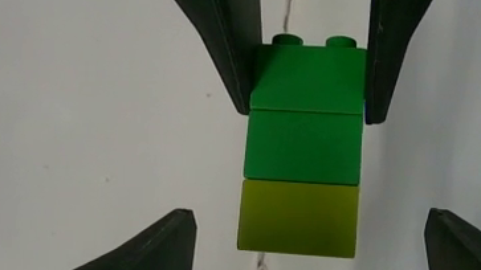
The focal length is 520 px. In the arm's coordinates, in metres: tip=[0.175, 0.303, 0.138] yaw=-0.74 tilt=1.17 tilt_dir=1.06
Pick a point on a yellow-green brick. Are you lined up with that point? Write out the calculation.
Yellow-green brick: pixel (298, 216)
Where the gripper would land if lowered straight down: (308, 226)
Offset right in the picture ≈ 0.003 m
Offset up in the picture ≈ 0.001 m
Picture right, in the arm's axes = (cos(yaw), sin(yaw)) = (cos(-0.74), sin(-0.74)) = (0.738, -0.674)
Picture up, in the arm's axes = (-sin(yaw), cos(yaw)) = (0.674, 0.738)
Move = offset right · picture right + offset up · picture up = 0.003 · (0.738, -0.674) + 0.001 · (0.674, 0.738) = (0.003, -0.001) m
Goal = tip + move = (0.175, 0.303) + (0.003, -0.001) = (0.178, 0.302) m
Distance to move = √(0.003² + (-0.001)²) = 0.003 m
Lined up (within 0.02 m)? 0.003 < 0.02, so yes
